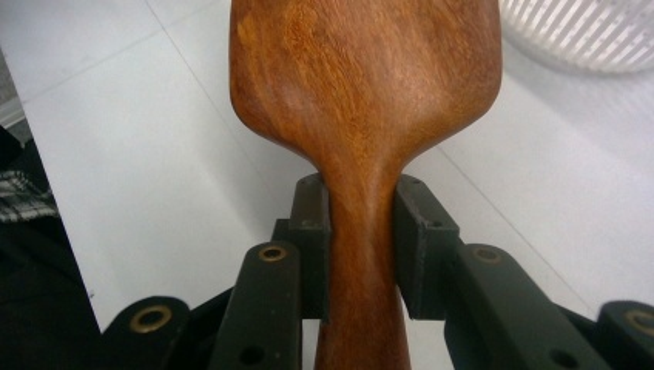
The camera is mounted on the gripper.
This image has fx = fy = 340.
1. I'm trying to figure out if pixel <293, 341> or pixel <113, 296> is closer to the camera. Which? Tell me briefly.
Pixel <293, 341>, it seems.
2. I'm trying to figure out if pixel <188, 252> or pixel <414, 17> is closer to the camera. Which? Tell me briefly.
Pixel <414, 17>, it seems.
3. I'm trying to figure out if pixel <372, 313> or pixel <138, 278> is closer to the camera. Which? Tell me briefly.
Pixel <372, 313>, it seems.
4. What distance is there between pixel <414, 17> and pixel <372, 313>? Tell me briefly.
Roughly 3.0 in in a straight line.
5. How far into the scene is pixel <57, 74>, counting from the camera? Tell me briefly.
The depth is 9.2 in.
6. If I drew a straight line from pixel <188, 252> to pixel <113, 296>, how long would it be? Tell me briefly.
Around 1.7 in.
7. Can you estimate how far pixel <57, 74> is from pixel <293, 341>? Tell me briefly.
I get 11.0 in.
